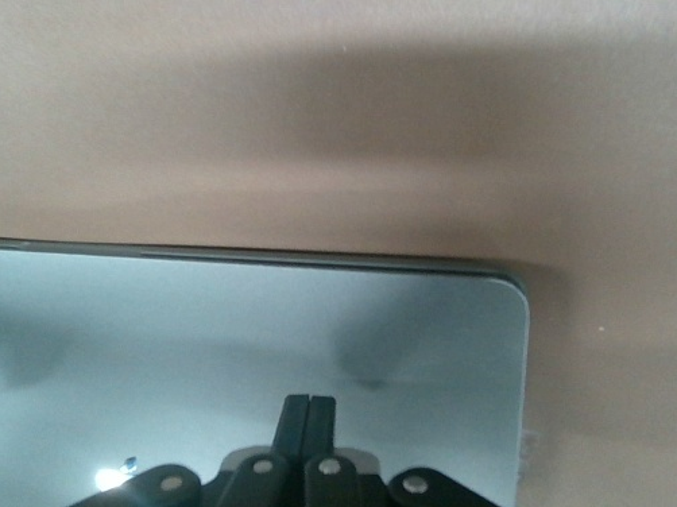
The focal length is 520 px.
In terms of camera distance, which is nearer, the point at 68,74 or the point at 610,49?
the point at 610,49

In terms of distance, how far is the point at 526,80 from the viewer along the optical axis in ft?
0.44

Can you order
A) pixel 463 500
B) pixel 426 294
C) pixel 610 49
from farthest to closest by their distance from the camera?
pixel 426 294 > pixel 610 49 > pixel 463 500

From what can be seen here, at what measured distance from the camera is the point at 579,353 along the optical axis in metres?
0.16

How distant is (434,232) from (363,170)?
0.03 meters

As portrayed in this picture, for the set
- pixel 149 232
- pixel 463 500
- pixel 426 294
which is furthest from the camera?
pixel 149 232

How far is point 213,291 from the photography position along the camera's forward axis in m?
0.17

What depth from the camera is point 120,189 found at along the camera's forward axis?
0.591 feet

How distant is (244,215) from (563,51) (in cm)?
10.4

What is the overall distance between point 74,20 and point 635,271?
18.4 centimetres

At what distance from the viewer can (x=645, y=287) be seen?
14.5 cm

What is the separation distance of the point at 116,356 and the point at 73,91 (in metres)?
0.10

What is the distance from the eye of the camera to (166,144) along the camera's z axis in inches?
6.65

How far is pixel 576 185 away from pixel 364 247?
63mm

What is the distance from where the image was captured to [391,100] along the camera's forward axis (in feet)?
0.47

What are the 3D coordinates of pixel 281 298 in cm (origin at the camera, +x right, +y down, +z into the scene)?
(-1.8, 1.4, 16.8)

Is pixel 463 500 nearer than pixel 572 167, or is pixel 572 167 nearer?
pixel 463 500

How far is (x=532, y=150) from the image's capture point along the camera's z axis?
5.49 inches

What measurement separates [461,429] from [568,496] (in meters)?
0.05

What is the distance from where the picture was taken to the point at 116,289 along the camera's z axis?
0.19m

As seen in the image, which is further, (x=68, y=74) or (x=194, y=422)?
(x=194, y=422)

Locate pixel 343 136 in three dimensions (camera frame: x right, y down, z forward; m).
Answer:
(0.001, -0.034, 0.152)

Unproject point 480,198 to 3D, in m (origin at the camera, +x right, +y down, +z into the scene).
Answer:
(0.041, -0.016, 0.148)
